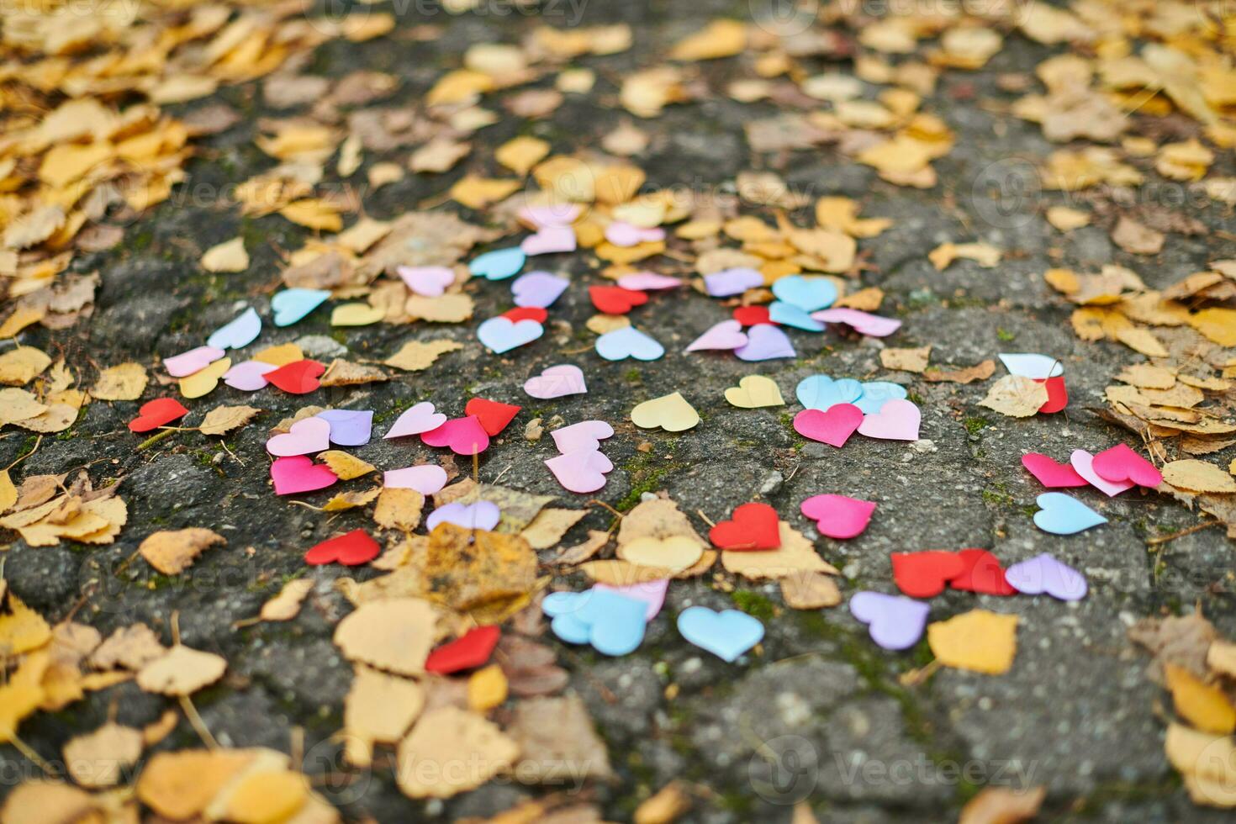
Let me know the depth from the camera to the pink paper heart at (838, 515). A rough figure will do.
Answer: 55 centimetres
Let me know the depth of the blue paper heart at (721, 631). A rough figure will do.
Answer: 50 centimetres
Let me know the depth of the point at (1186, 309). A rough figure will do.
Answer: 68 centimetres
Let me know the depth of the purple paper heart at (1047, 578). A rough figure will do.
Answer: 52 centimetres
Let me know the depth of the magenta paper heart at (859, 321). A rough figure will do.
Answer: 67 centimetres
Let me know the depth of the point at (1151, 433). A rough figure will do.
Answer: 59 centimetres
